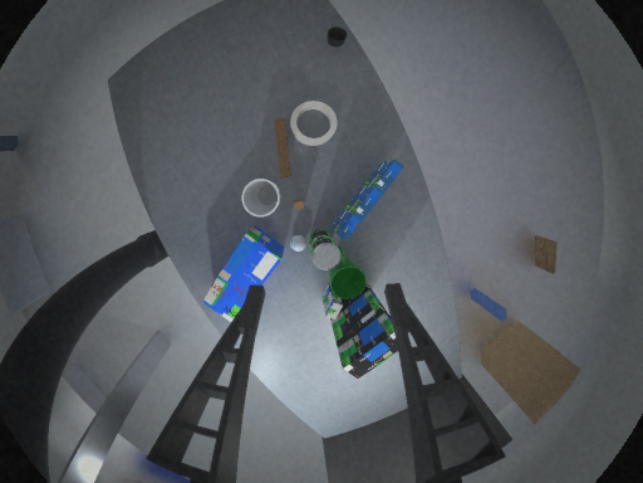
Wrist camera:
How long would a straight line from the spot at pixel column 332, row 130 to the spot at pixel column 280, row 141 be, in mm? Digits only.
115

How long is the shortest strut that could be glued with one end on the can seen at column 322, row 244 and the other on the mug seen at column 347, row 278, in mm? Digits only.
11

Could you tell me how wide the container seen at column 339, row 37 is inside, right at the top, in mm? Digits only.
46

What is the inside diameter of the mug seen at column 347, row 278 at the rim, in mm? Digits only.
76

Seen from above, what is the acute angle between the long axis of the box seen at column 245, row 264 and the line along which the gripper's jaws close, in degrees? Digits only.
50

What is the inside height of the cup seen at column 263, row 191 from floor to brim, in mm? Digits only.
97

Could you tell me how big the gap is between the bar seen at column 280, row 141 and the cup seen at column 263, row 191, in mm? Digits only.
20

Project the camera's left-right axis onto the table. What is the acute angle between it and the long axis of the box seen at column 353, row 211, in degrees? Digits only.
52

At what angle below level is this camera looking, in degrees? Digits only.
75

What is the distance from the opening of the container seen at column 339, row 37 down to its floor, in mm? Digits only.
29

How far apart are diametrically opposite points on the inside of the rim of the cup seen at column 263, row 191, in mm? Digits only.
64

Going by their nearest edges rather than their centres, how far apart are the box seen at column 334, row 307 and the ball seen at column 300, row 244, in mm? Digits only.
116

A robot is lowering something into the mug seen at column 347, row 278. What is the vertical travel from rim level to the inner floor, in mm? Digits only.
74

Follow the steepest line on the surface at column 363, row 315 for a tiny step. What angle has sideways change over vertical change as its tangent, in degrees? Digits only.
0

